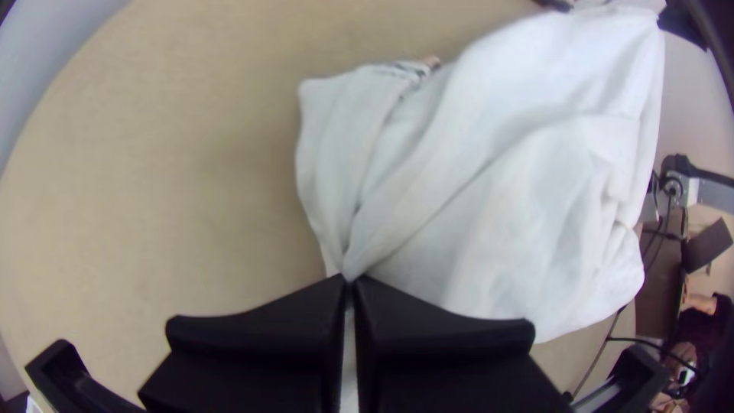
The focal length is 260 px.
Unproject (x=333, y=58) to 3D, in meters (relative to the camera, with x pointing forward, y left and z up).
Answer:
(0.179, 0.011, 0.118)

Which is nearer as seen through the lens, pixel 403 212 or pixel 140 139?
pixel 403 212

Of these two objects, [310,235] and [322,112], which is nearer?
[322,112]

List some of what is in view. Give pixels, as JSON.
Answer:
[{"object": "t-shirt", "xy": [489, 176]}]

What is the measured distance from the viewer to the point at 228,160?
159 mm

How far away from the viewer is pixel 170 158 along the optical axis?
152 millimetres

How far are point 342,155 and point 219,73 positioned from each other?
13.2cm

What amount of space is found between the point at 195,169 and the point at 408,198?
13.7 centimetres

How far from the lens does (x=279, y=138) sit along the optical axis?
16.6 centimetres

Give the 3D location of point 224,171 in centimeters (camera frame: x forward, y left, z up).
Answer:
(15.8, 8.1, 2.6)

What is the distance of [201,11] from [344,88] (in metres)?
0.189

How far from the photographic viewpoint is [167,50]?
0.158m

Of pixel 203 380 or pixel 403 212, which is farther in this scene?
pixel 403 212

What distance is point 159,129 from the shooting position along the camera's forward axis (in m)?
0.153

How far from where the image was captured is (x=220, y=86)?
0.163 meters

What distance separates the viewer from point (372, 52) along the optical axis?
0.606 feet

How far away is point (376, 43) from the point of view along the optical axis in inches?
7.34

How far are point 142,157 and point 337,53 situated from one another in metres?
0.169
